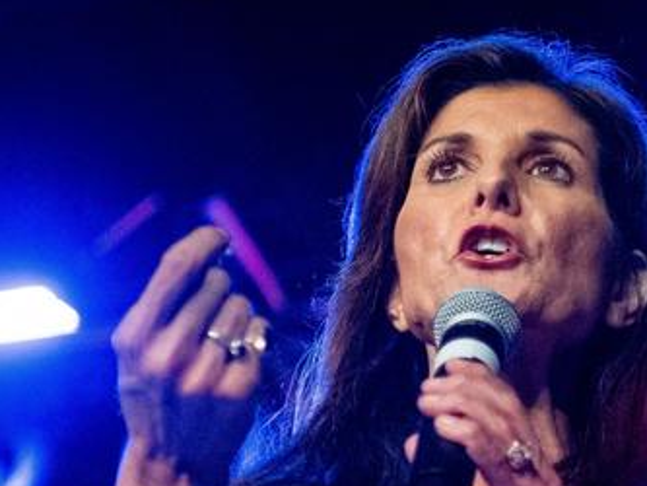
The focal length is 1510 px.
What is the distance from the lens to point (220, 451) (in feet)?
5.18

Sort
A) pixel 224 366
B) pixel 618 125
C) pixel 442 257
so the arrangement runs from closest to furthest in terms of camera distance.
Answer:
pixel 224 366, pixel 442 257, pixel 618 125

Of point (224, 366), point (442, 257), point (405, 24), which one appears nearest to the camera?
point (224, 366)

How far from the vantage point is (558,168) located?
2.16 metres

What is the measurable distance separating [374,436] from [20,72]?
2493 millimetres

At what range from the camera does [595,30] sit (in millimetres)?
3864

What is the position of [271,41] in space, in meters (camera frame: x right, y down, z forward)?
(-0.14, -0.55, 4.16)

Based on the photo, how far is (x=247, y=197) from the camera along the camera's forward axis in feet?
14.0

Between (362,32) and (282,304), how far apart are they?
81 cm

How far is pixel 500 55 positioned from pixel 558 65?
102 millimetres

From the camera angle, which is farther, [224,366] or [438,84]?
[438,84]

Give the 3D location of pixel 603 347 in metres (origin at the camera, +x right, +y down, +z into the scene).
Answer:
(0.43, 0.16, 2.27)

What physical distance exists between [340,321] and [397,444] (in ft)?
0.75

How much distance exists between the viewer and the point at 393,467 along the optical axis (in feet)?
7.01

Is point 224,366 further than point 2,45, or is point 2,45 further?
point 2,45

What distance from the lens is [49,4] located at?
4439mm

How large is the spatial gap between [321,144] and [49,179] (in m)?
0.80

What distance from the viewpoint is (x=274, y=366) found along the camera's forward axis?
5.25 ft

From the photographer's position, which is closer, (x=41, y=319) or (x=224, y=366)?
(x=224, y=366)

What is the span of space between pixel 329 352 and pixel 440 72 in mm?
487

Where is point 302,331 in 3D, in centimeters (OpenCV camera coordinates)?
(-6, 26, 437)

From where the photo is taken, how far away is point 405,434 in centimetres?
222

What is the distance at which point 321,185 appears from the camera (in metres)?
4.28
